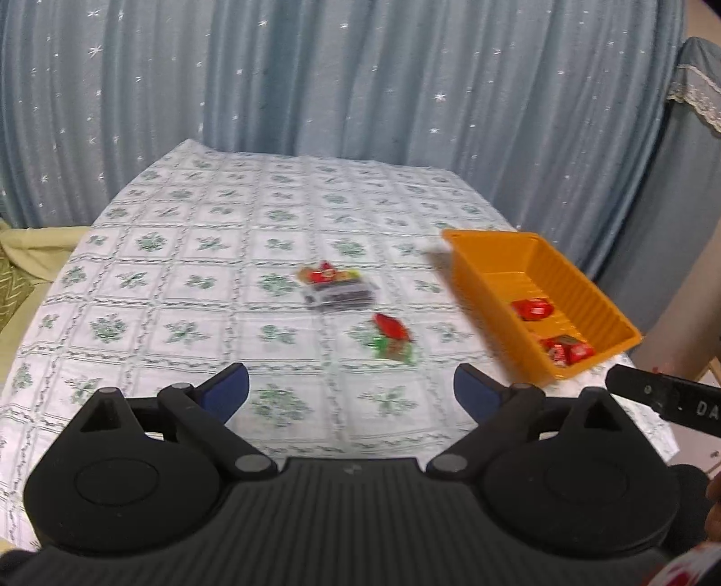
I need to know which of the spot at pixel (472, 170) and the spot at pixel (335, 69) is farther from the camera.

spot at pixel (472, 170)

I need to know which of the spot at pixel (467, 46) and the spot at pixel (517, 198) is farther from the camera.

spot at pixel (517, 198)

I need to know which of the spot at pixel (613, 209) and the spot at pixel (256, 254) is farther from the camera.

spot at pixel (613, 209)

